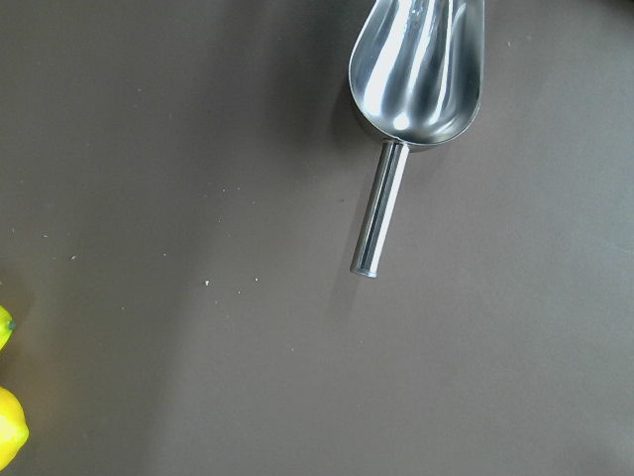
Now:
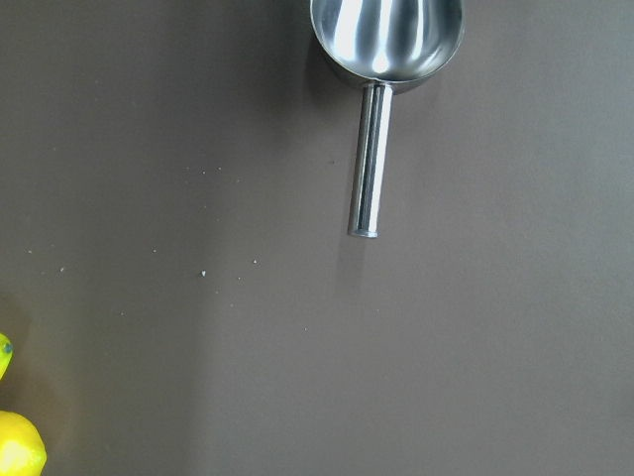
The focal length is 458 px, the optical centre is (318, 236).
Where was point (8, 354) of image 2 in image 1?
[9, 331]
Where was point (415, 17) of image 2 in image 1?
[438, 85]
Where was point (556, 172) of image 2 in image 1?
[537, 242]
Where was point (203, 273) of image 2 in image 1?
[207, 282]
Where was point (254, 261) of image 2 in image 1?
[255, 278]
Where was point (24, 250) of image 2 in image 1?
[40, 233]
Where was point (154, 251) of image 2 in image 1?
[164, 254]
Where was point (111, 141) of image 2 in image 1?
[142, 146]
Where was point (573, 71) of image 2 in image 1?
[565, 157]
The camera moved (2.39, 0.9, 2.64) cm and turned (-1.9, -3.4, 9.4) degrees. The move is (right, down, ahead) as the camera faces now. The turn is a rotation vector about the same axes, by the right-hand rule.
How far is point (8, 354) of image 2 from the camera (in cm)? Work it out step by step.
In image 1: (9, 331)
Lens distortion: small
Without the rotation = (9, 331) rotated by (1.9, 3.4, -9.4) degrees = (66, 357)
Disparity in x = 66 − 8 = 58 px
Pixels from centre = 66 − 318 = -252 px
Depth = (focal length × move right − pixels from centre × move ahead) ÷ disparity = (458 × 2.39 − (-252) × 2.64) ÷ 58 = (1094.62 − (-665.28)) ÷ 58 = 1759.9 ÷ 58 = 30.3 cm
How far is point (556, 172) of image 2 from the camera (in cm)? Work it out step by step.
In image 1: (537, 242)
Lens distortion: small
Without the rotation = (537, 242) rotated by (1.9, 3.4, -9.4) degrees = (568, 188)
Disparity in y = 188 − 172 = 16 px
Pixels from centre = 188 − 236 = -48 px
Depth = (focal length × move down − pixels from centre × move ahead) ÷ disparity = (458 × 0.9 − (-48) × 2.64) ÷ 16 = (412.2 − (-126.72)) ÷ 16 = 538.92 ÷ 16 = 33.7 cm
